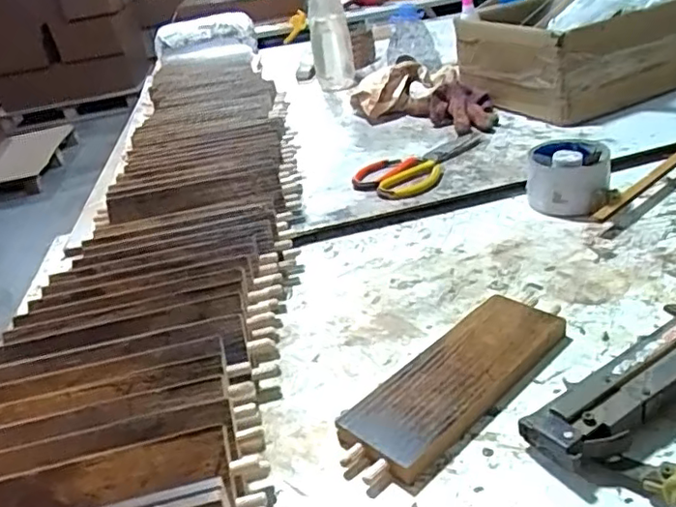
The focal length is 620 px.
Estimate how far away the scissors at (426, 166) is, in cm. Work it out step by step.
Opposite edges: (351, 179), (483, 138)
Actual size across the line of sight ≈ 17.4 cm
Size in pixels = √((483 − 351)² + (179 − 138)²) = 138 px
Depth = focal length × actual size / size in pixels = 620 × 17.4 / 138 = 78.2 cm
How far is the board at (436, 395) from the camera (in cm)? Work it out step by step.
Opposite edges: (349, 479), (530, 306)
Actual size across the line of sight ≈ 17.7 cm
Size in pixels = √((530 − 349)² + (479 − 306)²) = 250 px
Depth = focal length × actual size / size in pixels = 620 × 17.7 / 250 = 43.9 cm
